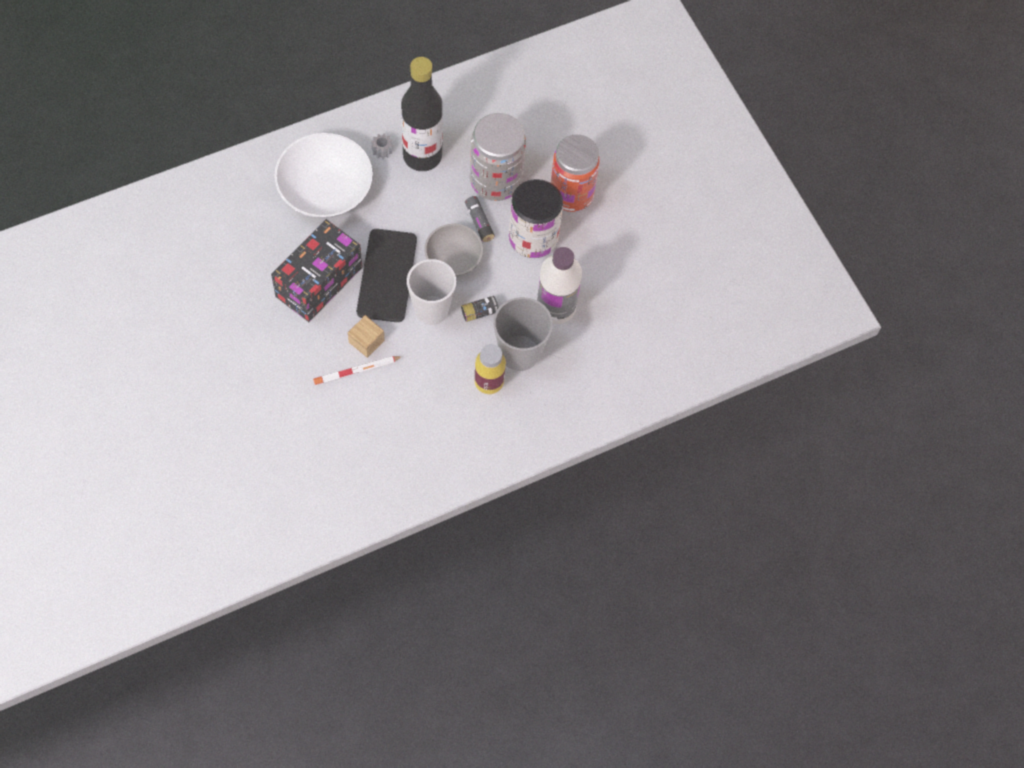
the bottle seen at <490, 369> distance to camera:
2.3 m
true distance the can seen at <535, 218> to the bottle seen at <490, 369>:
0.2 m
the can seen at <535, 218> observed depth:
2.4 m
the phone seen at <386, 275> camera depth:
2.4 m
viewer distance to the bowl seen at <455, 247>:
2.5 m
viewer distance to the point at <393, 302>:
2.4 m
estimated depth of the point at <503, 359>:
2.3 m
